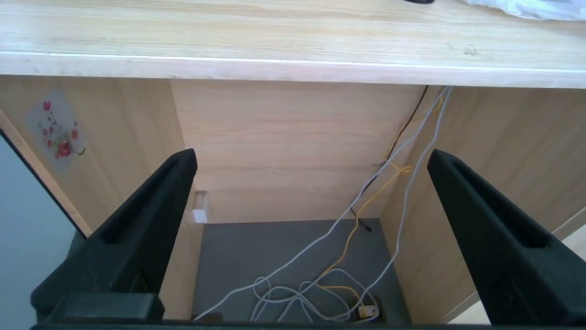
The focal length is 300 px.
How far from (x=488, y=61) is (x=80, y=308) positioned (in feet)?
1.136

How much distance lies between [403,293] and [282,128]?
734 mm

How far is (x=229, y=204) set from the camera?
1.133 m

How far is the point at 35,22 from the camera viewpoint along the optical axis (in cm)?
27.3

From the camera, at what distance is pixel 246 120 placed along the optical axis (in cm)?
85.2

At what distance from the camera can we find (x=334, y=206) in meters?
1.198

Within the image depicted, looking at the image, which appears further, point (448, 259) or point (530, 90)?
point (448, 259)

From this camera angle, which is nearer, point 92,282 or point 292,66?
point 92,282

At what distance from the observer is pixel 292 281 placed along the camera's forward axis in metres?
1.084

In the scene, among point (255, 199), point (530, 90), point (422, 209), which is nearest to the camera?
point (530, 90)

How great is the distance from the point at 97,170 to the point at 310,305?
825mm

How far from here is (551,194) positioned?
55.3cm

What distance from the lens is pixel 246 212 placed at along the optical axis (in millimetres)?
1180

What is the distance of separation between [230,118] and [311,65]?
612 mm

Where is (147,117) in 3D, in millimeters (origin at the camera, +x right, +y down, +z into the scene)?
(-285, -118, 605)

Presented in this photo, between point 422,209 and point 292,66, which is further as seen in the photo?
point 422,209

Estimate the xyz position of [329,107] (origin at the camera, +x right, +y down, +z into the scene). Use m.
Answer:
(0.109, -0.192, 0.846)

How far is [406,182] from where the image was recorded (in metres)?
1.028

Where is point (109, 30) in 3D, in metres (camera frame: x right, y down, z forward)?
(-0.164, -0.133, 0.273)

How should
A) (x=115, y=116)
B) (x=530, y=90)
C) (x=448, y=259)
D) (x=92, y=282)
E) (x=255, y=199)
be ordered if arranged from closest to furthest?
(x=92, y=282) < (x=115, y=116) < (x=530, y=90) < (x=448, y=259) < (x=255, y=199)

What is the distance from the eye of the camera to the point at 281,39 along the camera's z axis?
27.8 centimetres

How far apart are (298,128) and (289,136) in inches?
1.49

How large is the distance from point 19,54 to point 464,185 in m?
0.319
